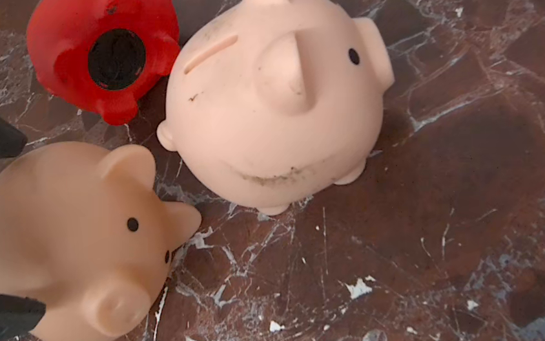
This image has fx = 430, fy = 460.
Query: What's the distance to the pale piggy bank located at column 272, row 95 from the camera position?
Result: about 18.1cm
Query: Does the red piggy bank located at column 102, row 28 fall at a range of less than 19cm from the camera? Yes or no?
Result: no
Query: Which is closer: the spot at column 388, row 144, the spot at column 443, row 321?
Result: the spot at column 443, row 321
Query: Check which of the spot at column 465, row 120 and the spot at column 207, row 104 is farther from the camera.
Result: the spot at column 465, row 120
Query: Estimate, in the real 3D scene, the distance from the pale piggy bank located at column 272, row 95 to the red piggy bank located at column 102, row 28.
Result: about 17.0cm
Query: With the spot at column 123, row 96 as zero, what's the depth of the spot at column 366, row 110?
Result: about -11.7cm
